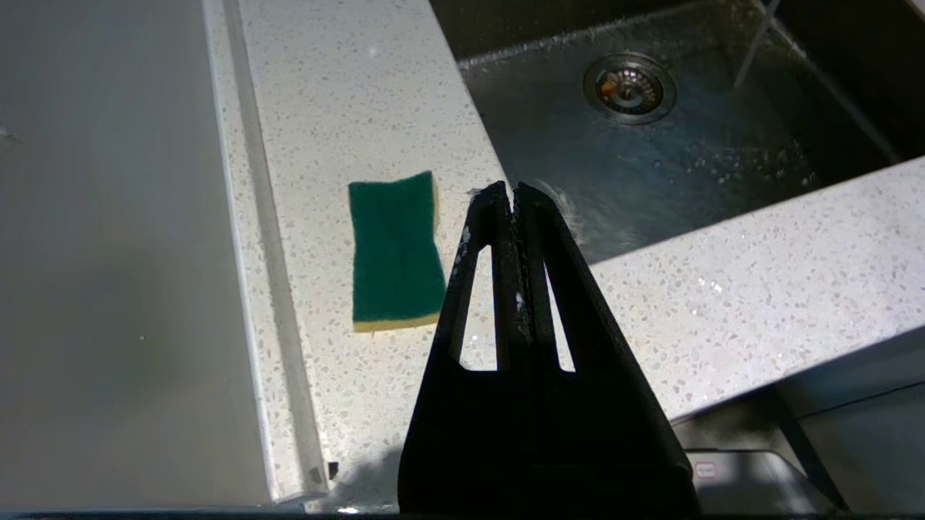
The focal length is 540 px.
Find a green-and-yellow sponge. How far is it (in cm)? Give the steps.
Location: (394, 249)
Edges: (354, 255), (437, 248)
Span in pixels = sqrt((437 - 354)^2 + (255 - 248)^2) = 83 px
Actual span: about 5.3 cm
Distance from the camera = focal length * actual span / span in pixels = 540 * 5.3 / 83 = 34.5 cm
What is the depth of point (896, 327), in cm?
32.3
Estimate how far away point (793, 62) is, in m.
0.724
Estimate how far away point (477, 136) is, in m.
0.382
